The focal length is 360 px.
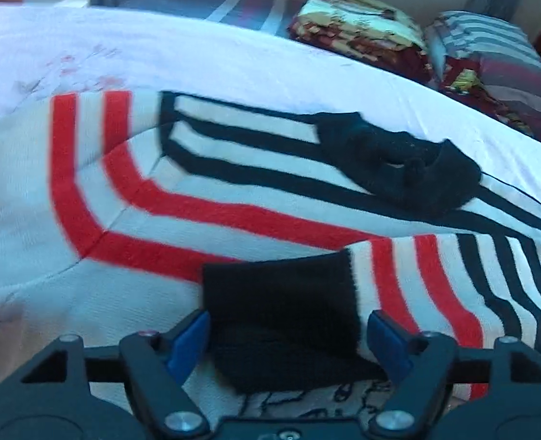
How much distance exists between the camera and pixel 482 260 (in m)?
0.21

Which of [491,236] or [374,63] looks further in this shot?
[374,63]

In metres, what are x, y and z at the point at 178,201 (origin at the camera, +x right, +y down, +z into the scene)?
(-0.052, -0.011, 0.200)

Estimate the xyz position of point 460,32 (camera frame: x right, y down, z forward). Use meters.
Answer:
(0.774, -0.792, 1.194)

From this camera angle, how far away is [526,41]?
1.11 metres

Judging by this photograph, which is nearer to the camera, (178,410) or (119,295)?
(178,410)

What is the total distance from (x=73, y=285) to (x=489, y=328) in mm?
215

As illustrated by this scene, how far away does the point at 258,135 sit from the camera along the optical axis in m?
0.26

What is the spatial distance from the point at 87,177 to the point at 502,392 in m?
0.22

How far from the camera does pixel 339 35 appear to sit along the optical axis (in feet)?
3.45

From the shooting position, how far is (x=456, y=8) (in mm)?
1401

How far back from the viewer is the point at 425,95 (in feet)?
1.31

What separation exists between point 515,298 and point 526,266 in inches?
1.54

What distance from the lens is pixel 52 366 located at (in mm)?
79

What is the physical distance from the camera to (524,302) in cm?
19.5

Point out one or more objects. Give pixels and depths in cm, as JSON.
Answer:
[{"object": "black cuff", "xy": [281, 306], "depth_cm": 16.4}, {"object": "striped sweater", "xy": [35, 204], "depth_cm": 17.5}]

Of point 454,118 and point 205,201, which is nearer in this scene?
point 205,201

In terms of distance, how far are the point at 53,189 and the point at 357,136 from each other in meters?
0.23
